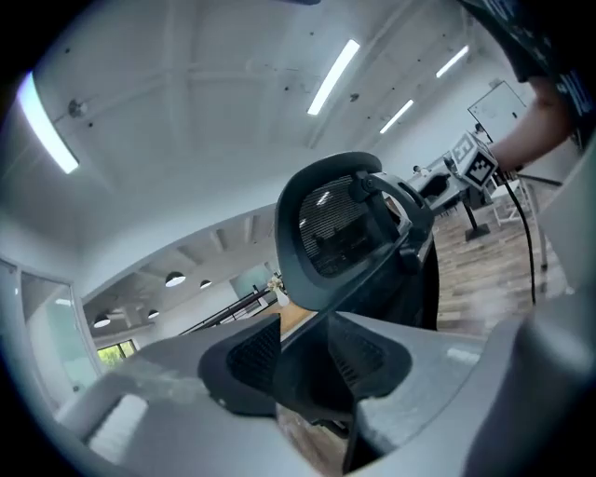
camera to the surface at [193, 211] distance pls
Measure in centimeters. 174.9 centimeters.
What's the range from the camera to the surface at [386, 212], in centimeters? 23.1 centimeters.
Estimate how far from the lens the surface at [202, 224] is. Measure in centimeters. 175.9 centimeters.
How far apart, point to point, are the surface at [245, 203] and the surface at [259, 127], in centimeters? 146.9 centimeters.
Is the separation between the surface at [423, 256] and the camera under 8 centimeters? No.
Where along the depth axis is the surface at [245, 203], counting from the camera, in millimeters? 2113 millimeters.
